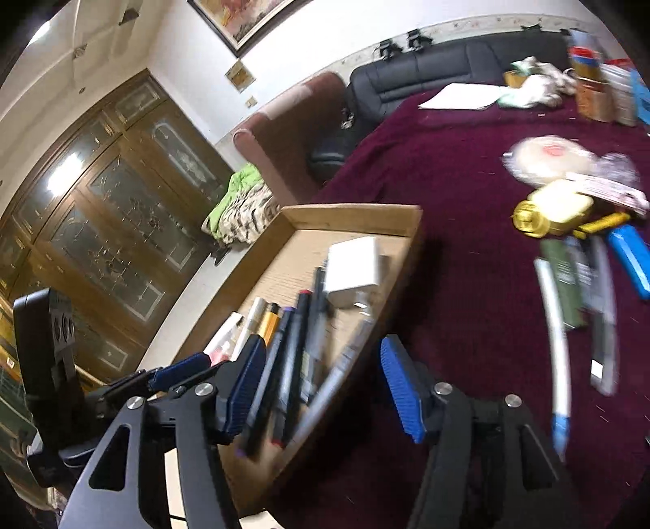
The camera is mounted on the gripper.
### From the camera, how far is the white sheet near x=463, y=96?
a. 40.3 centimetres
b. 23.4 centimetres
a. 40.3 centimetres

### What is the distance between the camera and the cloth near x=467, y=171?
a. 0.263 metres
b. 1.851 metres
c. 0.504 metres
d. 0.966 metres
a. 0.263 metres

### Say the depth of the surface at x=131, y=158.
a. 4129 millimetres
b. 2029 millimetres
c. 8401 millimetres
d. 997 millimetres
b. 2029 millimetres

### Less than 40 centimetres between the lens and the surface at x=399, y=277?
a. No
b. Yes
b. Yes

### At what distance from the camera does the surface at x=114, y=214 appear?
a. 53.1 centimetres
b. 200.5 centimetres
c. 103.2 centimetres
b. 200.5 centimetres

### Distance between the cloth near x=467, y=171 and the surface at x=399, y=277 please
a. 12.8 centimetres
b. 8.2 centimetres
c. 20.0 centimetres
c. 20.0 centimetres

